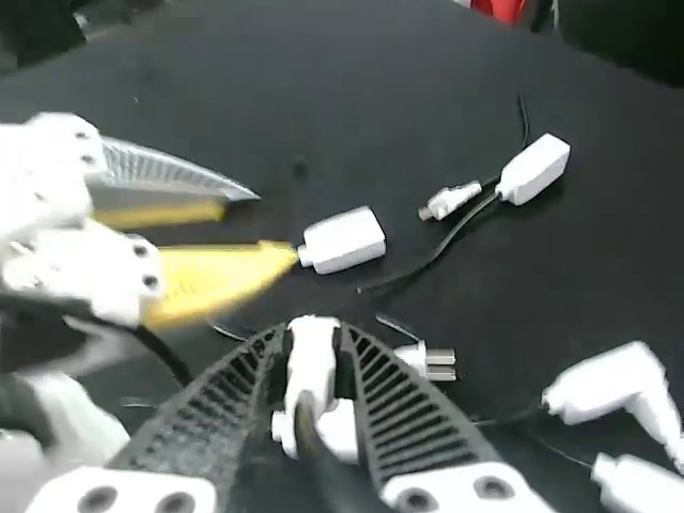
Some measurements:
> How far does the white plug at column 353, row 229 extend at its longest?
Estimated 5.8 cm.
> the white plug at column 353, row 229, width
About 3.6 cm, judging by the image.
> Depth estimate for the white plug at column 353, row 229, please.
Its depth is about 32.4 cm.
